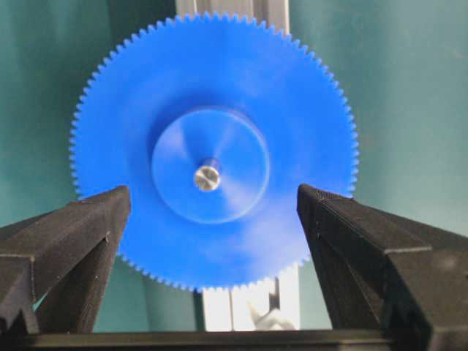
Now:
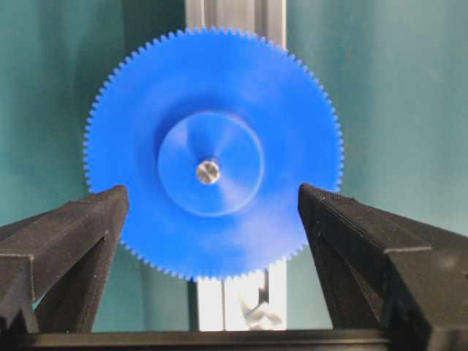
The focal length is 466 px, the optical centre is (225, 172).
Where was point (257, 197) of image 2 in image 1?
[263, 203]
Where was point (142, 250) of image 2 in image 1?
[140, 261]
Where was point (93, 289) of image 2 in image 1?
on the gripper
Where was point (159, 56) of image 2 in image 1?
[148, 48]
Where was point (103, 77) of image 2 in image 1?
[87, 75]
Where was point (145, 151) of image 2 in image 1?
[138, 154]
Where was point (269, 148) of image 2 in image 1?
[275, 146]
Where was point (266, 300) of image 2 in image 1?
[277, 307]
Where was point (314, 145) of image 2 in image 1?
[324, 141]
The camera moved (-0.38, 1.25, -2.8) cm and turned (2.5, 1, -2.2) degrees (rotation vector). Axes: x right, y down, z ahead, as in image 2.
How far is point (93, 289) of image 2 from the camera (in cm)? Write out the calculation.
In image 1: it moves with the camera, so can't triangulate
Depth by eye ≈ 13.4 cm
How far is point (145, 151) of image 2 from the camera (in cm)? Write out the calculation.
In image 1: (138, 154)
Lens distortion: small
Without the rotation = (138, 154) rotated by (-2.5, -1, 2.2) degrees = (130, 171)
Disparity in y = 171 - 151 = 20 px
Pixels from centre = 171 - 172 = -1 px
Depth = (focal length * move down - pixels from centre * move ahead) / disparity = (466 * 1.25 - (-1) * (-2.8)) / 20 = (582.5 - 2.8) / 20 = 579.7 / 20 = 29.0 cm
